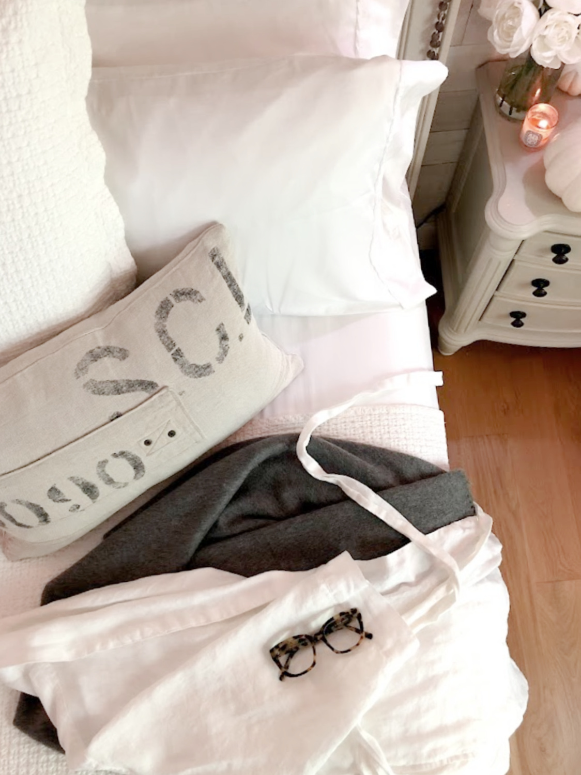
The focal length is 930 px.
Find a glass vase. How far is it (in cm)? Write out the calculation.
Pixel: (524, 87)
Edges: (498, 111), (562, 65)
Size in the image = sqrt((562 - 498)**2 + (111 - 65)**2) = 79 px
Real size ~ 13.8 cm
Depth = focal length * real size / size in the image = 930 * 13.8 / 79 = 162.5 cm
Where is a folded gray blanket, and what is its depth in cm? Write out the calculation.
Pixel: (262, 521)
Edges: (42, 598), (461, 471)
Size in the image = sqrt((461 - 42)**2 + (598 - 471)**2) = 438 px
Real size ~ 64.7 cm
Depth = focal length * real size / size in the image = 930 * 64.7 / 438 = 137.4 cm
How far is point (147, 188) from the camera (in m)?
1.310
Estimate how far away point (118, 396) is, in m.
1.284
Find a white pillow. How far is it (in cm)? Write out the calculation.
Pixel: (274, 173)
Edges: (91, 118), (407, 214)
Size in the image = sqrt((407 - 91)**2 + (214 - 118)**2) = 330 px
Real size ~ 46.6 cm
Depth = focal length * real size / size in the image = 930 * 46.6 / 330 = 131.3 cm
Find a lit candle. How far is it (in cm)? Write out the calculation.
Pixel: (538, 125)
Edges: (526, 150), (548, 105)
Size in the image = sqrt((548 - 526)**2 + (150 - 105)**2) = 50 px
Real size ~ 8.7 cm
Depth = focal length * real size / size in the image = 930 * 8.7 / 50 = 161.8 cm
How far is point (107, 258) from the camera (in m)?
1.324
